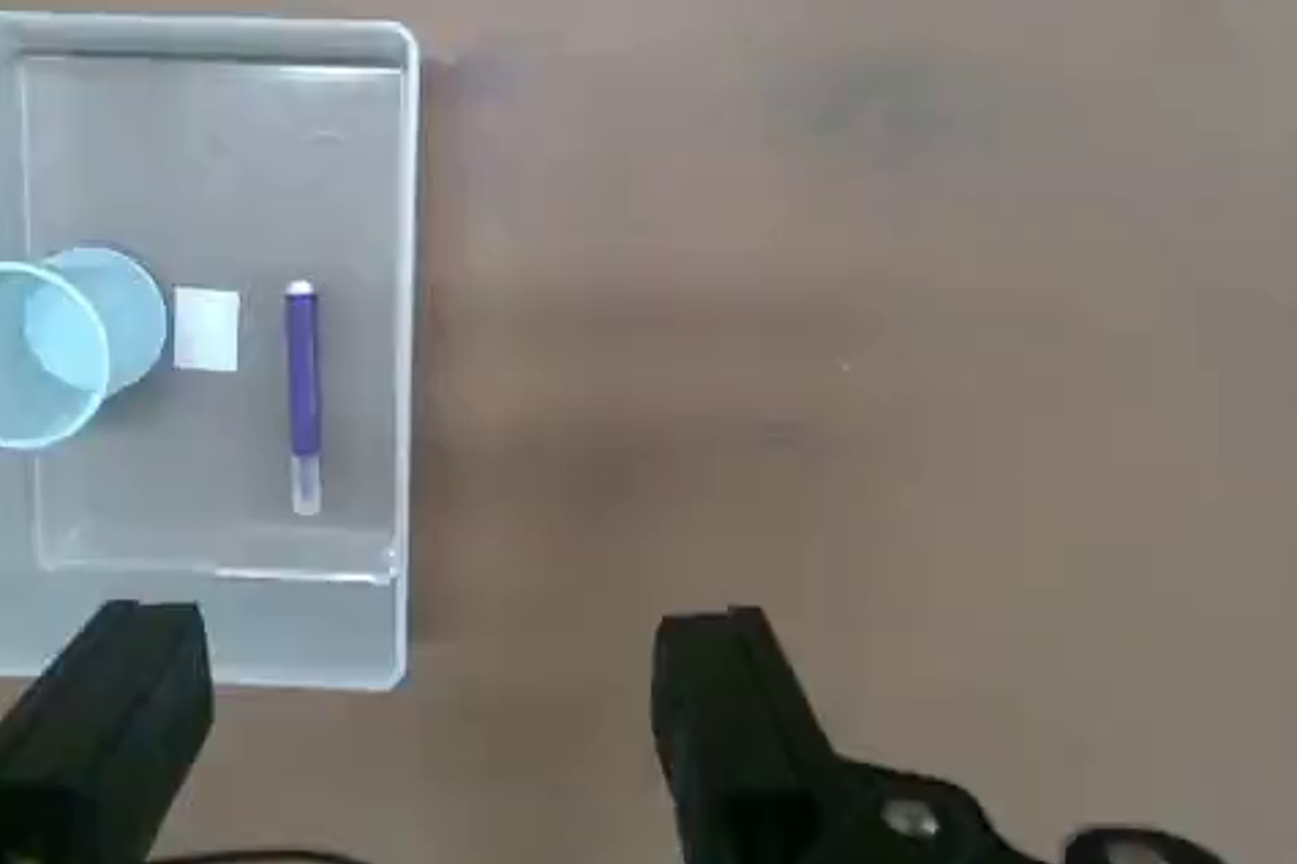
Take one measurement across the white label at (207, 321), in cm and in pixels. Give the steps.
Physical size ~ 4.5 cm
Opposite edges: (207, 290), (207, 369)
Apparent size = 369 - 290 = 79 px
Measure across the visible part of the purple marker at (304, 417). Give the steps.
Physical size ~ 13.6 cm
Opposite edges: (300, 281), (308, 513)
Apparent size = sqrt((308 - 300)**2 + (513 - 281)**2) = 232 px
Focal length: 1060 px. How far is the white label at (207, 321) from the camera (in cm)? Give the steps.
Distance from the camera = focal length * physical size / apparent size = 1060 * 4.5 / 79 = 60.4 cm
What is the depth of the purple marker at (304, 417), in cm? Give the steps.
Distance from the camera = focal length * physical size / apparent size = 1060 * 13.6 / 232 = 62.1 cm
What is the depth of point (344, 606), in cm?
59.4
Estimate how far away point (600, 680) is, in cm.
62.5
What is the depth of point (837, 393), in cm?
59.8
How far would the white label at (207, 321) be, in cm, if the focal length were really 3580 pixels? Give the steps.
Distance from the camera = focal length * physical size / apparent size = 3580 * 4.5 / 79 = 203.9 cm
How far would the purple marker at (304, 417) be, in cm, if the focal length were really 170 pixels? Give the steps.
Distance from the camera = focal length * physical size / apparent size = 170 * 13.6 / 232 = 10.0 cm
